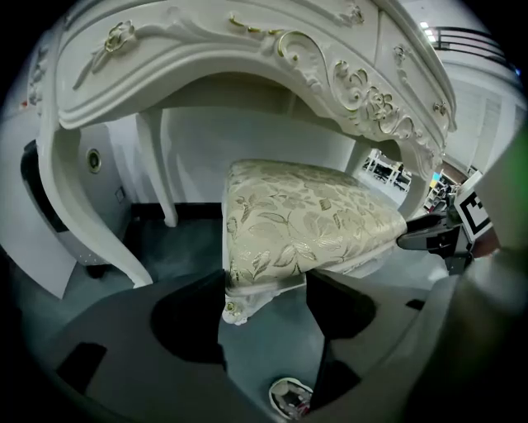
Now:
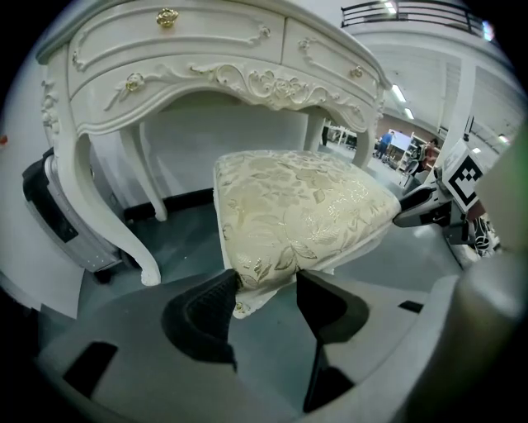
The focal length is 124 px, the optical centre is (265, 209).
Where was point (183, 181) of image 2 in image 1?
[202, 189]
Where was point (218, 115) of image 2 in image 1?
[255, 122]
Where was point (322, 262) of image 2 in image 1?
moved
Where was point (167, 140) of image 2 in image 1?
[191, 141]
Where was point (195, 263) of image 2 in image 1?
hidden
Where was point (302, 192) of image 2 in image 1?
moved
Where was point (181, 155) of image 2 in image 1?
[205, 161]
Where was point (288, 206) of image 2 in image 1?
moved
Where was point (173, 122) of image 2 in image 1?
[202, 121]
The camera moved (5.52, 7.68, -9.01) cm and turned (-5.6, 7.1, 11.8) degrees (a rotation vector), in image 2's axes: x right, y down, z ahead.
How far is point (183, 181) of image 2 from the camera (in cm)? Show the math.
Same point in image 1: (202, 189)
Lens distortion: too large to triangulate
Depth by eye ≈ 59.8 cm
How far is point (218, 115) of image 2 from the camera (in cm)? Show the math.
Same point in image 1: (255, 122)
Lens distortion: too large to triangulate
Depth by eye ≈ 47.3 cm
